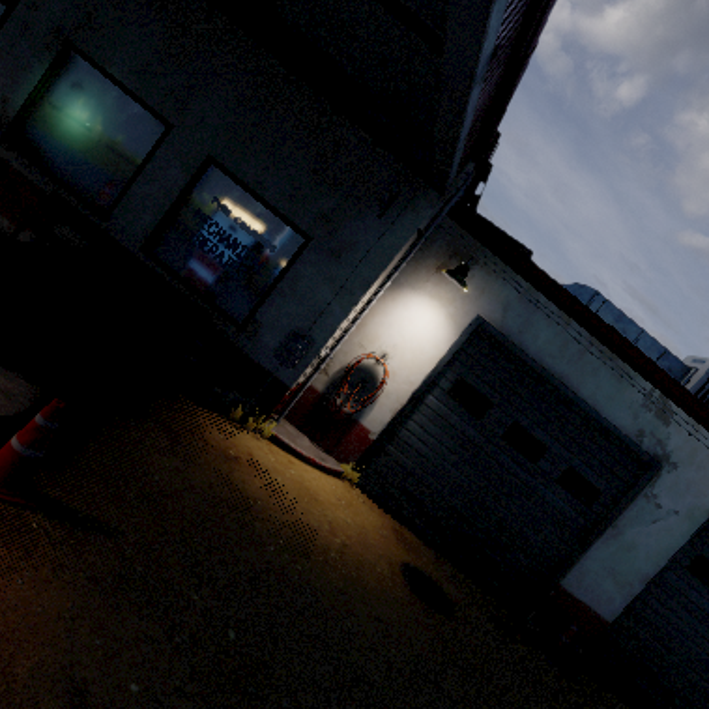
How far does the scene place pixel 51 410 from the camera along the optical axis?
160 inches

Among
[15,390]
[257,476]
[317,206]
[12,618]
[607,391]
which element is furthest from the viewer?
[607,391]

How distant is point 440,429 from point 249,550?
4.31 metres

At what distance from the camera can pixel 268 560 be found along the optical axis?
5518 mm

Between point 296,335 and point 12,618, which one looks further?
point 296,335

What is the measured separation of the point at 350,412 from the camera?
9.01 m

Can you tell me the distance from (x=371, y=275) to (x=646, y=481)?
5.19 metres

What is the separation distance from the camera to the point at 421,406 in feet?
29.7

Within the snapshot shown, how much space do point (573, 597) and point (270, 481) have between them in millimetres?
5175

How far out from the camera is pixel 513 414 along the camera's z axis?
8.93 metres

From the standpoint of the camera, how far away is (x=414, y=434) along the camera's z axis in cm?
911

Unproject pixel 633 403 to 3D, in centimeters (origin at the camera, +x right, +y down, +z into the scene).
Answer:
(413, 73, 858)

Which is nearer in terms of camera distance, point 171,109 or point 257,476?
point 257,476

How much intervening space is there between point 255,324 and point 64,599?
4922mm

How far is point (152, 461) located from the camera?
5.73 metres

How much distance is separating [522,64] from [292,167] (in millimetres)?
3856

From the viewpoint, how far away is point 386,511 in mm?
9223

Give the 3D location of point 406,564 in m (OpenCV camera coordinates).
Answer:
(0.72, 2.83, 7.93)

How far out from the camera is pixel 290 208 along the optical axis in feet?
26.2

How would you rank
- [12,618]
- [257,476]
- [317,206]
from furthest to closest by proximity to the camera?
[317,206] → [257,476] → [12,618]

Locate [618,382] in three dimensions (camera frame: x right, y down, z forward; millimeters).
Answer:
(3898, 422, 8583)

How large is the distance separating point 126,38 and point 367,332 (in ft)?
16.2

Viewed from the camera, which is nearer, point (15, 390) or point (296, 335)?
point (15, 390)
